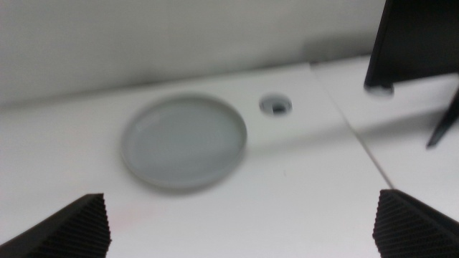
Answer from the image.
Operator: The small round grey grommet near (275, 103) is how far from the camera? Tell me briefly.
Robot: 21.8 inches.
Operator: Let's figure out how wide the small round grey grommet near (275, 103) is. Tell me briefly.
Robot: Maybe 2.1 inches.
